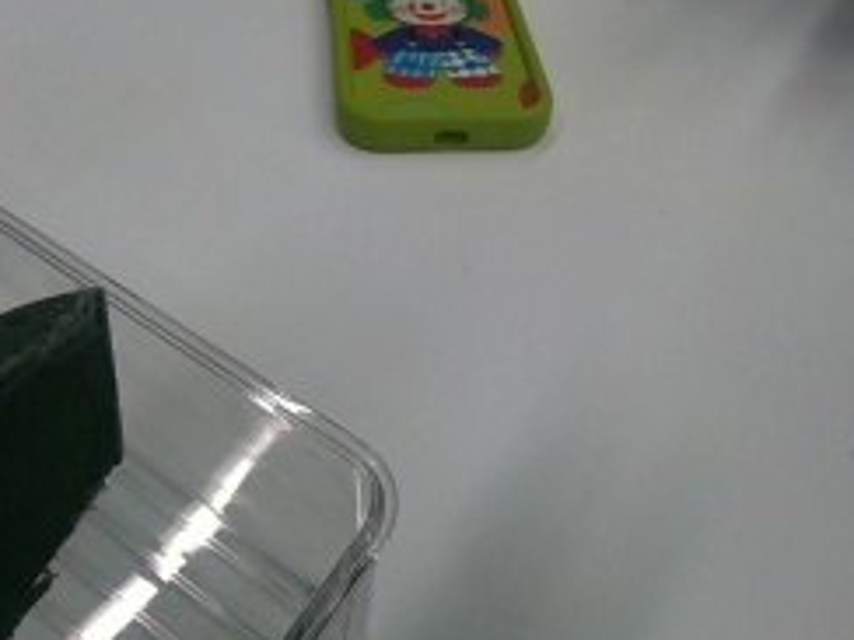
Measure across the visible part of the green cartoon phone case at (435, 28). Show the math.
Actual span: about 7.5 cm
Edge pixels: (332, 37), (524, 22)
Apparent span = sqrt((524 - 332)^2 + (37 - 22)^2) = 193 px
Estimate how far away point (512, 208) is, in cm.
24.8
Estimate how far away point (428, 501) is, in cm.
18.2
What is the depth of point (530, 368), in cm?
20.9
